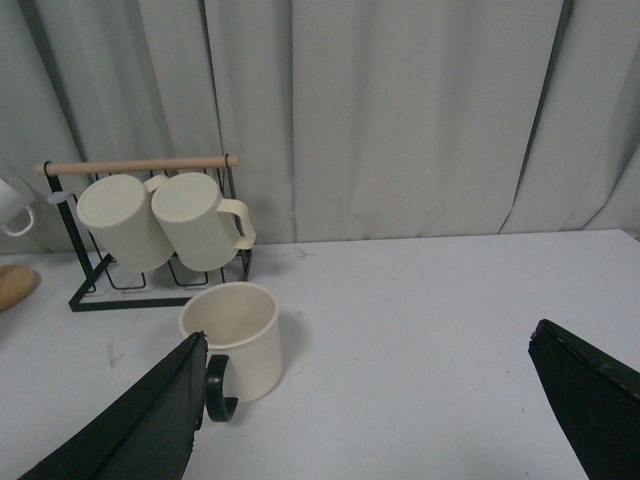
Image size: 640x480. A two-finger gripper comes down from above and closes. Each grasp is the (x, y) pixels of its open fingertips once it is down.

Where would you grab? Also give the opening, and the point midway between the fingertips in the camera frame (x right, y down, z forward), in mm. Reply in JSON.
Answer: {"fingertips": [[209, 366], [291, 327]], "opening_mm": 87, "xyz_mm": [-65, 97, 380]}

